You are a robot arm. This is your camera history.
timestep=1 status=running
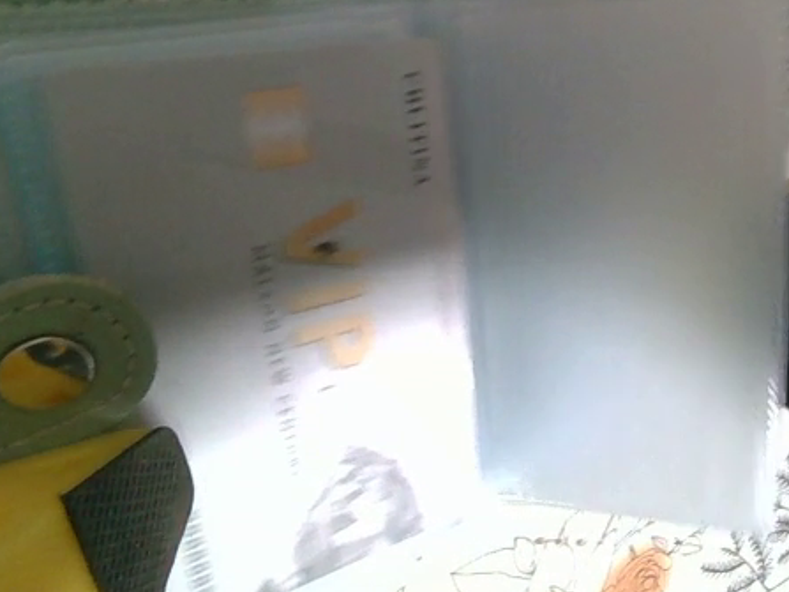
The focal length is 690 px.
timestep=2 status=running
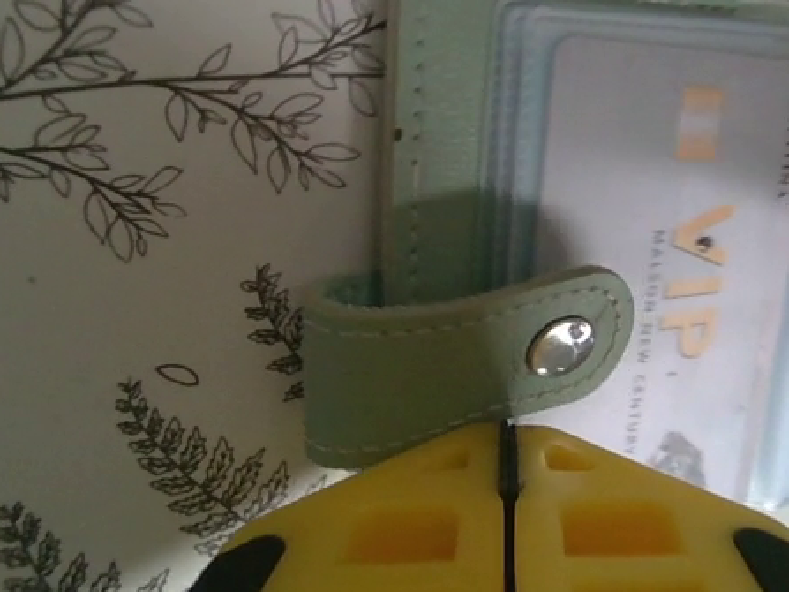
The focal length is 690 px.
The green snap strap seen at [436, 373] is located 0.018 m from the end effector's fingertips.
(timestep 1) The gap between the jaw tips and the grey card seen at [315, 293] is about 0.039 m.
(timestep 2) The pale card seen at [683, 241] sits 0.044 m from the gripper's fingertips.
